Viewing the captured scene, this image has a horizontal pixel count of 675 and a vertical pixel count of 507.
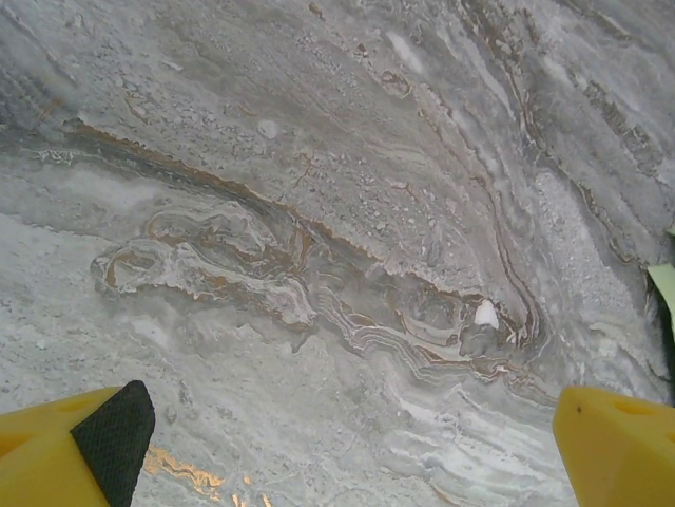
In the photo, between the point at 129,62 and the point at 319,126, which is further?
the point at 319,126

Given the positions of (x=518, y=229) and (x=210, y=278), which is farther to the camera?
(x=518, y=229)

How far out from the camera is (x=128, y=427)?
8.5 centimetres

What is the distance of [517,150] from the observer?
1.005 feet

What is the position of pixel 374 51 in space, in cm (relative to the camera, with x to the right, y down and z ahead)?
(2.0, -12.7, 25.7)

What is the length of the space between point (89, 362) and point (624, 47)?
503 millimetres

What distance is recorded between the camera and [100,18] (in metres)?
0.188

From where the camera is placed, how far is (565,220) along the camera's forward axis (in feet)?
1.058

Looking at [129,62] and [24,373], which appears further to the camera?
[129,62]

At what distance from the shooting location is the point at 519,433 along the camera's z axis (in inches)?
10.79

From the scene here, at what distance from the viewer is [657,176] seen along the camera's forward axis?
15.50 inches

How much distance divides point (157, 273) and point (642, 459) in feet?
0.592

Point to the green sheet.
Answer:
(664, 285)

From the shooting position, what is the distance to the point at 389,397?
23.3 centimetres

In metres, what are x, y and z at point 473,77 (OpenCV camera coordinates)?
(0.093, -0.126, 0.295)

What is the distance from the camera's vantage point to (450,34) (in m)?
0.290

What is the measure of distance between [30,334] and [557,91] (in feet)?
1.266

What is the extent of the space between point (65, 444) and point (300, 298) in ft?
0.493
